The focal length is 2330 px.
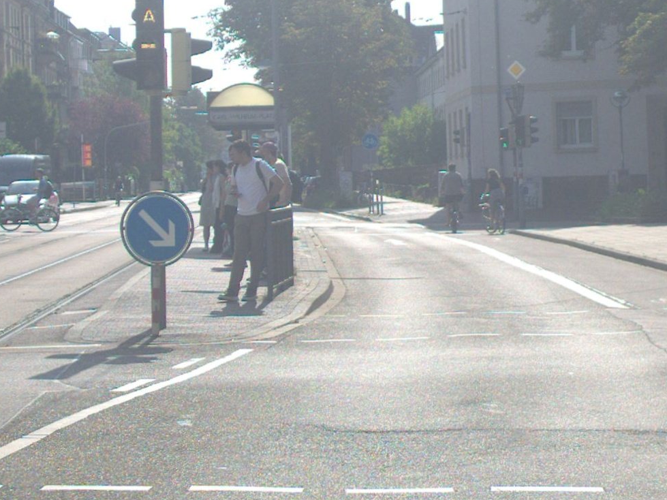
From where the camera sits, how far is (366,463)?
12068 mm

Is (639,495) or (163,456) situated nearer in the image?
(639,495)

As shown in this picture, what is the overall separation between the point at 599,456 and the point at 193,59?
33.2 ft

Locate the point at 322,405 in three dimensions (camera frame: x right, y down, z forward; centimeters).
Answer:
(-7, 98, 1483)

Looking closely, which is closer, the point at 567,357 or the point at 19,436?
the point at 19,436

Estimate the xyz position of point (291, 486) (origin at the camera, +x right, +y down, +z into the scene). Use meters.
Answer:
(-0.20, 1.12, 11.13)

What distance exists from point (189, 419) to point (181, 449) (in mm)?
1575

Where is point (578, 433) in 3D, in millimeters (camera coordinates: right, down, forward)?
(1399, 1042, 13343)

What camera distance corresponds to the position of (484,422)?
13658 mm

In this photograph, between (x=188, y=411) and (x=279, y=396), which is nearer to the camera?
(x=188, y=411)

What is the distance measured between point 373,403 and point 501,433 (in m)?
1.91

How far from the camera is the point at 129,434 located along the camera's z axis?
13250 millimetres

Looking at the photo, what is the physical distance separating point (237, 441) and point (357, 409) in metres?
1.83

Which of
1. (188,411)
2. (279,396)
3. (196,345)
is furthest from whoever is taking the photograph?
(196,345)

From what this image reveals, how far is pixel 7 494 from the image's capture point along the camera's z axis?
35.6ft

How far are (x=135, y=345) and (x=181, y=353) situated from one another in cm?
75

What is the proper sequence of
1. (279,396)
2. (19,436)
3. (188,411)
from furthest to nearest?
(279,396) → (188,411) → (19,436)

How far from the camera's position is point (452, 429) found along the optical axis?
13.4m

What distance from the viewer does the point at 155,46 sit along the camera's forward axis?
2145 centimetres

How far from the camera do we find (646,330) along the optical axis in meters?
21.7

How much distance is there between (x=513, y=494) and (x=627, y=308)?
15024 millimetres

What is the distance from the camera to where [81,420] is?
14.1 m

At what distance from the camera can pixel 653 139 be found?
2956 inches
